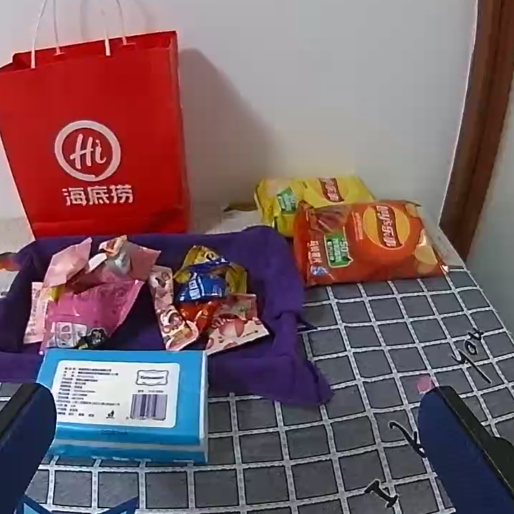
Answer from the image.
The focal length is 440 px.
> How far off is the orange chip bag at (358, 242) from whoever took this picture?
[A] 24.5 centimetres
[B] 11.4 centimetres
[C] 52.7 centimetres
C
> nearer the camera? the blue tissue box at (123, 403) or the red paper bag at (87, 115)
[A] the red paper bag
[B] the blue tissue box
B
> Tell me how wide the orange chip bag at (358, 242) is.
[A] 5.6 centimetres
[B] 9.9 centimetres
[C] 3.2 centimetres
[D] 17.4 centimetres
B
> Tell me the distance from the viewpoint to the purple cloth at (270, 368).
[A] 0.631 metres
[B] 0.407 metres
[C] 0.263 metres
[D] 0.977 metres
B
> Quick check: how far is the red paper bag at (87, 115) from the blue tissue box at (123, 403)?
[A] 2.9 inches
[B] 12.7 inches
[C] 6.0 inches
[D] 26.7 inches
B
